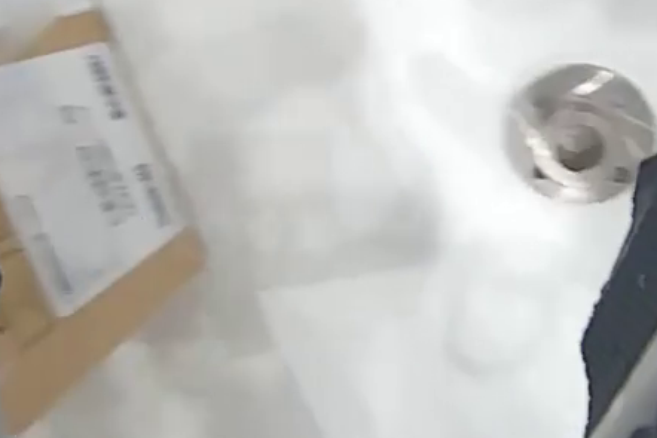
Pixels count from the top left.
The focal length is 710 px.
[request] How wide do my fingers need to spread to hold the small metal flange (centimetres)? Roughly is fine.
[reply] 6 cm
